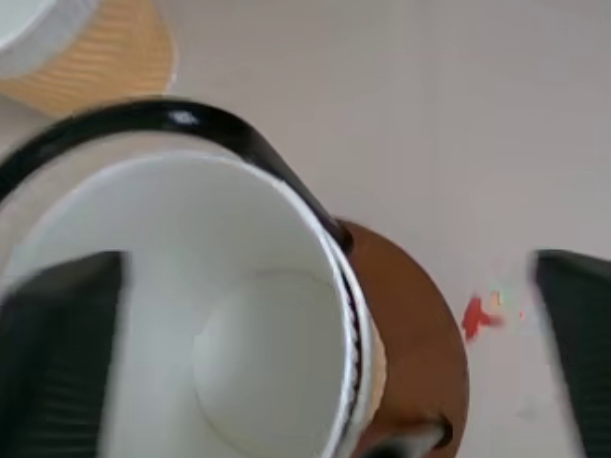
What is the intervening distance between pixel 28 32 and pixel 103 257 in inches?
4.56

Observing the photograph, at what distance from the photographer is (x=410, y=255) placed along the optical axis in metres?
0.228

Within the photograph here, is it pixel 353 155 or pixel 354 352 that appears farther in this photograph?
pixel 353 155

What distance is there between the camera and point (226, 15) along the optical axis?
0.879ft

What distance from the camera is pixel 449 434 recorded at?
0.215 metres

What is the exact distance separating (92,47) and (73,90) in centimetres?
2.0

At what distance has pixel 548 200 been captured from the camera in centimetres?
23.1

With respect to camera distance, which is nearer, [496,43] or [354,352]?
[354,352]

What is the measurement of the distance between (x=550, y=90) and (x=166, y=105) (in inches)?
5.86

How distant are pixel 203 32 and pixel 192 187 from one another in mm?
135

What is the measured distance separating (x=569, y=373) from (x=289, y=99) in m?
0.173

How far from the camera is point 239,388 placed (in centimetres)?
20.2

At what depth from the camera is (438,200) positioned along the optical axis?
0.781 ft

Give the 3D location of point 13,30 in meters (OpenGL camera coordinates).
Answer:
(-0.080, 0.054, -0.194)

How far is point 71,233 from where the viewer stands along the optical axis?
150 mm

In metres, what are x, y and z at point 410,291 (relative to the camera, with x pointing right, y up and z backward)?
(0.032, -0.019, -0.228)

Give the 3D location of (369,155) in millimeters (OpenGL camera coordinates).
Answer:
(21, 24, -246)

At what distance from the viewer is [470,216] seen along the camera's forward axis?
0.235 meters

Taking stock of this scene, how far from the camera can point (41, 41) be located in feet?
0.646

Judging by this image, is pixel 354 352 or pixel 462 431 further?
pixel 462 431

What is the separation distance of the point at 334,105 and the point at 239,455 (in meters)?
0.121
